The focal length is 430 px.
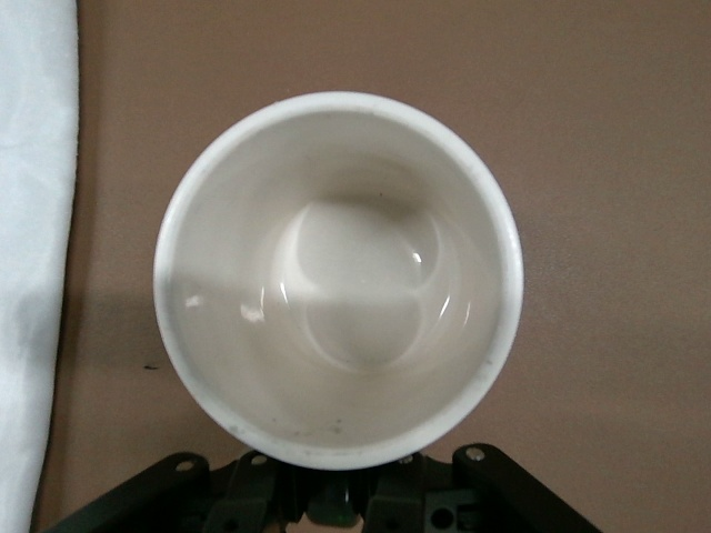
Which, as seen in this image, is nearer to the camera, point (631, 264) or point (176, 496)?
point (176, 496)

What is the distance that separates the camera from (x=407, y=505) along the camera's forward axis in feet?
0.325

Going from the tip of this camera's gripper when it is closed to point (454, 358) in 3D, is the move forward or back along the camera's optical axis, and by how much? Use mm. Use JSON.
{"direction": "back", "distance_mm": 26}

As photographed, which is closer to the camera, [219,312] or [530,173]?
[219,312]

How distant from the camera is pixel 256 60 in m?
0.205

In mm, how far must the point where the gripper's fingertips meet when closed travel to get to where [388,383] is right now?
28

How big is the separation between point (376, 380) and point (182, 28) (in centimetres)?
18.9

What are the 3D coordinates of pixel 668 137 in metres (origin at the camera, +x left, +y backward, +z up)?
(-0.147, -0.202, 0.062)

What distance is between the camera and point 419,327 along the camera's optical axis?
185 millimetres

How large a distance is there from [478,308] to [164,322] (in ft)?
0.286

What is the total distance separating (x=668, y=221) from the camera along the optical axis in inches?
7.84

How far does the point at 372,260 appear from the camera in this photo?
0.616 feet

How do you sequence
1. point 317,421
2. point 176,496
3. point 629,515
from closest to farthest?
point 176,496
point 317,421
point 629,515

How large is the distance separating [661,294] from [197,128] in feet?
0.756

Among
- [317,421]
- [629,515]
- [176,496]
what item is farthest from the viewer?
[629,515]

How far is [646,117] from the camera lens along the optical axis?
0.203 meters

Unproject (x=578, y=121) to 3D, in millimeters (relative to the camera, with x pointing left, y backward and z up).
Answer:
(-104, -202, 70)

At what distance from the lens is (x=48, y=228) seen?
196mm

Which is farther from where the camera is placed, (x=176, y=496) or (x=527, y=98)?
(x=527, y=98)

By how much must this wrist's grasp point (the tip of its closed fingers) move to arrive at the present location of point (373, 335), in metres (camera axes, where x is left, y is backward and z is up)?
(-0.018, -0.023, 0.030)

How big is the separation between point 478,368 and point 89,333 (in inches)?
7.05

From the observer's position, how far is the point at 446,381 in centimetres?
12.5

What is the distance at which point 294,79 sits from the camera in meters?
0.204

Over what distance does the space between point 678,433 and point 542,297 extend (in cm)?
8.6

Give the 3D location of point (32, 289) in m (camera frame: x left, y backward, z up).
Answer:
(0.148, -0.194, -0.010)

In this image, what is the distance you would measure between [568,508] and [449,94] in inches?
6.89

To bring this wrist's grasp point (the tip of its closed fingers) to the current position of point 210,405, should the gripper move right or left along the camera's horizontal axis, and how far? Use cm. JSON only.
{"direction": "left", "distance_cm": 2.5}
